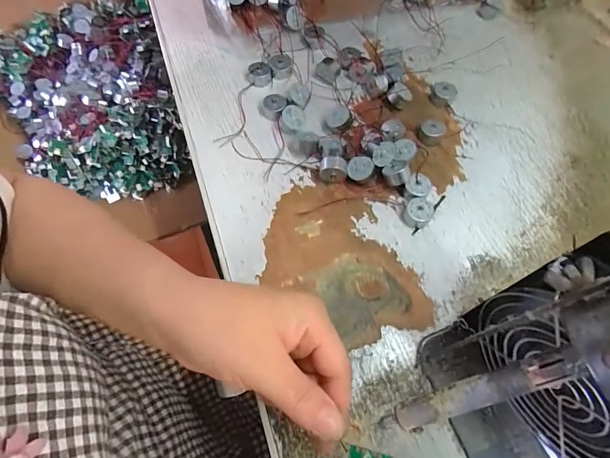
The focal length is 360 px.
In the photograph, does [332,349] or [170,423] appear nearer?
[332,349]

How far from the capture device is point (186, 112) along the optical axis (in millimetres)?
354

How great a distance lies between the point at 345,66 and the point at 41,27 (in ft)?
1.798

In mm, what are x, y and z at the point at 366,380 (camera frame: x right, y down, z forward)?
(43, 107, 256)

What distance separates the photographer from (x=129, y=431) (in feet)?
0.870

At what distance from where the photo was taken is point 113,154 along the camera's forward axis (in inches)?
19.95

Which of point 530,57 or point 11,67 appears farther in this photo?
point 11,67

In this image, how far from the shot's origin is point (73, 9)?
2.048ft

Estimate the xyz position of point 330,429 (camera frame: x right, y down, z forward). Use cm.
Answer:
(1.3, 10.3, 18.7)

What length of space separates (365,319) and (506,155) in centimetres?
22.0

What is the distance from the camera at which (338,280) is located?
0.290m

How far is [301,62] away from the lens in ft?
1.329

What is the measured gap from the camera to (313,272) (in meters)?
0.293

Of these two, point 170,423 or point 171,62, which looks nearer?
point 170,423

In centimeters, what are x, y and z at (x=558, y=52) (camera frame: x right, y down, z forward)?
(30.3, -21.1, 43.5)

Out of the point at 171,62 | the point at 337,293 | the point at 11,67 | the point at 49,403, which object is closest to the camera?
the point at 49,403

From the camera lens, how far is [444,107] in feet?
1.259

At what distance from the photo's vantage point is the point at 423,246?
30.7 centimetres

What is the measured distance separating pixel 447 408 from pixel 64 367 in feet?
0.680

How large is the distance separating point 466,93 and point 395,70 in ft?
0.261

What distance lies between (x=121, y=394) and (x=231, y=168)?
0.209 metres

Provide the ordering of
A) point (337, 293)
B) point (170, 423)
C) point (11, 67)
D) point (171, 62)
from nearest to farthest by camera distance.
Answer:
point (337, 293) → point (170, 423) → point (171, 62) → point (11, 67)

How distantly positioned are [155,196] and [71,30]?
13.54 inches
